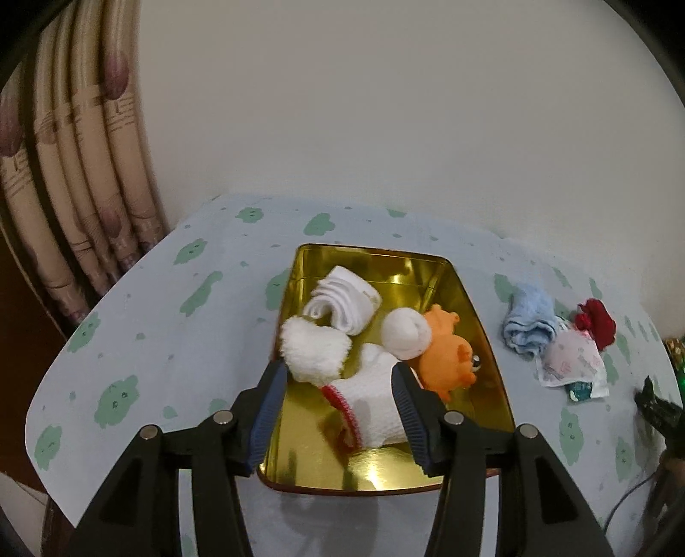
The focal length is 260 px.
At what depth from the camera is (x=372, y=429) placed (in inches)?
5.92

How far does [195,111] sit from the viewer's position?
39.7 cm

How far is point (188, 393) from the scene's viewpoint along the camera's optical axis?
194 millimetres

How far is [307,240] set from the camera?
38.3 centimetres

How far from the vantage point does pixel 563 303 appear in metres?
0.33

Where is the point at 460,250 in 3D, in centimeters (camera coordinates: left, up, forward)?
(-20.1, 7.1, 39.8)

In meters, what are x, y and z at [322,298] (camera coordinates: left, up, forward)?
(0.014, -0.005, 0.223)

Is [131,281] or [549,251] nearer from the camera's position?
[131,281]

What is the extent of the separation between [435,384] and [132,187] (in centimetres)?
74.1

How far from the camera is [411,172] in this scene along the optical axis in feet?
1.38

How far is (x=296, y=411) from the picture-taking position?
198 millimetres

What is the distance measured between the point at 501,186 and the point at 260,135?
0.46 m

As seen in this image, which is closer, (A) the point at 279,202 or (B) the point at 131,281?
(B) the point at 131,281

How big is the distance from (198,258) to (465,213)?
0.47 m

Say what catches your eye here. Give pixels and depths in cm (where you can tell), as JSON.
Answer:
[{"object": "smooth white ball", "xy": [405, 334], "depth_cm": 20.2}, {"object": "flat plastic packet", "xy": [572, 364]}, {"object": "orange toy", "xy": [450, 354], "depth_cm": 19.3}, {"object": "gold tray", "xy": [480, 317]}, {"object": "folded white sock", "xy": [347, 302], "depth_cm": 22.4}, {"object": "worktop", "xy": [180, 343], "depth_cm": 23.2}]

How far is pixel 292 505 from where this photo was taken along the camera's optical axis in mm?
140

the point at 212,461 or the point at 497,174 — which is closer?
the point at 212,461

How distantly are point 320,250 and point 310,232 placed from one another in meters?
0.12
